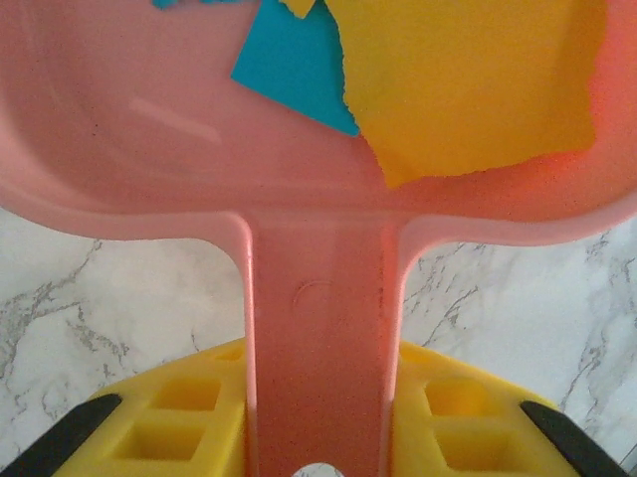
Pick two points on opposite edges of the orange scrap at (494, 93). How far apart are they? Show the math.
True size ≈ 5.2 cm
Edges: (344, 93), (588, 93)
Size in pixels = 588 - 344 = 244 px
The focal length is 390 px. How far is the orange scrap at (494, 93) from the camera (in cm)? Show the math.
Depth = focal length * true size / size in pixels = 390 * 5.2 / 244 = 8.3 cm
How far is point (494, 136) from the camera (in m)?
0.09
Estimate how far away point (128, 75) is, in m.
0.09
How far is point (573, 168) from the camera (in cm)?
7.7
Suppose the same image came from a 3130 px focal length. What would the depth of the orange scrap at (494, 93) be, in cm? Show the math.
Depth = focal length * true size / size in pixels = 3130 * 5.2 / 244 = 66.7 cm
